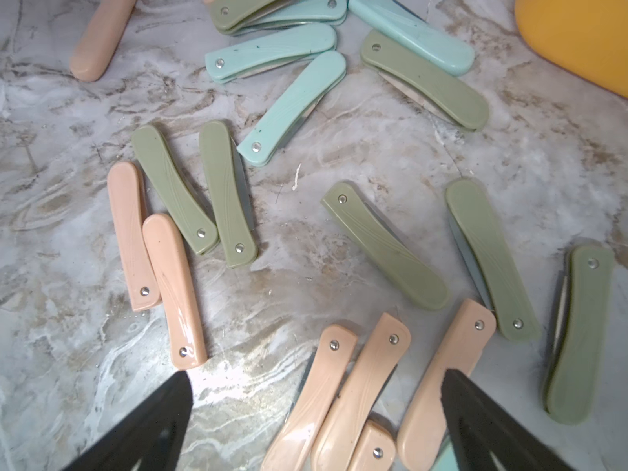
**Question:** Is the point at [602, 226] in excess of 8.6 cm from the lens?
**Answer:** yes

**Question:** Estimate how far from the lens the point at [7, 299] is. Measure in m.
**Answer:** 0.197 m

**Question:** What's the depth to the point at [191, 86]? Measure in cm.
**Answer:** 20.4 cm

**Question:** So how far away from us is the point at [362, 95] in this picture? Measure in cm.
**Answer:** 19.0 cm

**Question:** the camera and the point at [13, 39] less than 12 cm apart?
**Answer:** no

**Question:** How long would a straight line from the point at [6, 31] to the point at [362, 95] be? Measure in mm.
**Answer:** 301 mm

